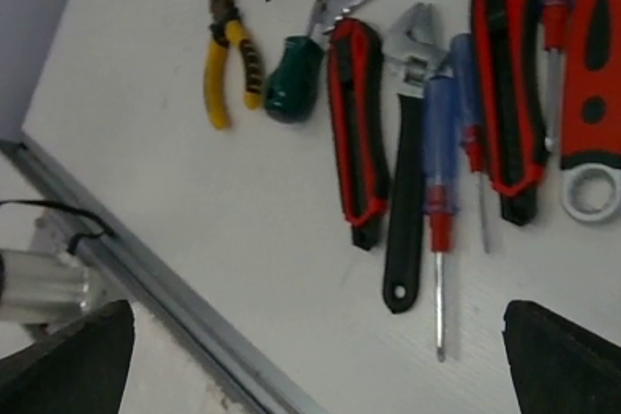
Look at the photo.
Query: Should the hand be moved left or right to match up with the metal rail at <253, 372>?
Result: left
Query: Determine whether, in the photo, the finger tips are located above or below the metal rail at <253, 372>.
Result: above
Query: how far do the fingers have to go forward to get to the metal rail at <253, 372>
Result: roughly 5 in
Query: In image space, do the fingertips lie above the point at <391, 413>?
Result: yes
